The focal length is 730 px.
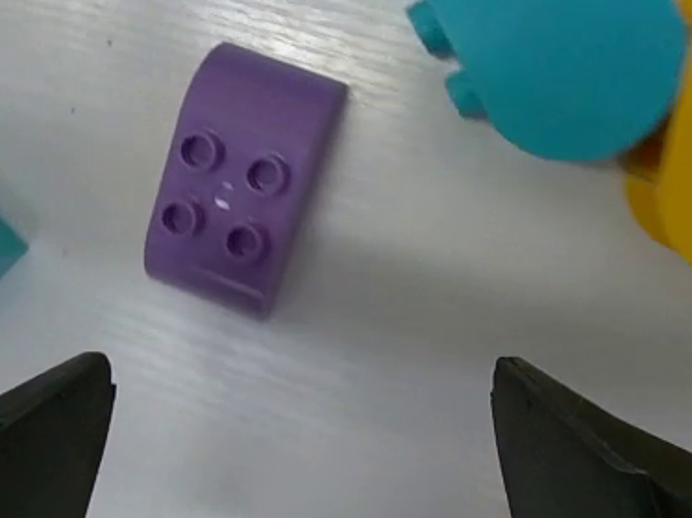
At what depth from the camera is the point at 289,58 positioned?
0.574ft

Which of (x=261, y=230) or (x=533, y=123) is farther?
(x=261, y=230)

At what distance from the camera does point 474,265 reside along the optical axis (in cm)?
17.9

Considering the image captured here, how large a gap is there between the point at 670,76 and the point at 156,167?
0.393 ft

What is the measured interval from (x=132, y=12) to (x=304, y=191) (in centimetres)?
6.3

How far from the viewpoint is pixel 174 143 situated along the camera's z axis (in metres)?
0.164

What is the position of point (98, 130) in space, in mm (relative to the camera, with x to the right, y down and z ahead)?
(-64, -33, 186)

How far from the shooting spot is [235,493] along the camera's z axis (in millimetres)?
202

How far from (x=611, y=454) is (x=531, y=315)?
0.088 m

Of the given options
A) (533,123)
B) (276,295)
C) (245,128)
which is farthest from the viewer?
(276,295)

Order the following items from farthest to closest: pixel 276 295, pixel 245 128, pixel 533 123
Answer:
pixel 276 295 > pixel 245 128 > pixel 533 123

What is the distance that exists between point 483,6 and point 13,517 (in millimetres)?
118

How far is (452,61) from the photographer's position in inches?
6.64

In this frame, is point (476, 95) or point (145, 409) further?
point (145, 409)

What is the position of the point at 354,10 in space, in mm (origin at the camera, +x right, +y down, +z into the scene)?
(2, -58, 170)

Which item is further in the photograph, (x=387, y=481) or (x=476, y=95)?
(x=387, y=481)

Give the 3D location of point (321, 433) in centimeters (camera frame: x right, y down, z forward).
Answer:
(-0.7, 4.7, 19.4)

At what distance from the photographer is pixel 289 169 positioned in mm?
161

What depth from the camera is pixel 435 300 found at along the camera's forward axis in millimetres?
182

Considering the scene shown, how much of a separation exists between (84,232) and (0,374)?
0.052 metres

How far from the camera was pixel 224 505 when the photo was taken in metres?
0.203

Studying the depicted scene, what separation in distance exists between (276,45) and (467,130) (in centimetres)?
5.0

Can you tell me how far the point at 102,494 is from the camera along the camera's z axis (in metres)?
0.209
